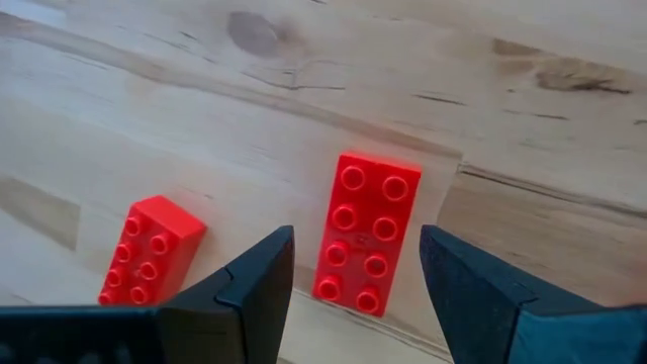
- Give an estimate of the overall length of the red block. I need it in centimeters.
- Around 6.4 cm long.
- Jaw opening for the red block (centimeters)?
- About 3.0 cm.
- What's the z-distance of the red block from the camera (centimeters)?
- 12.9 cm, roughly.
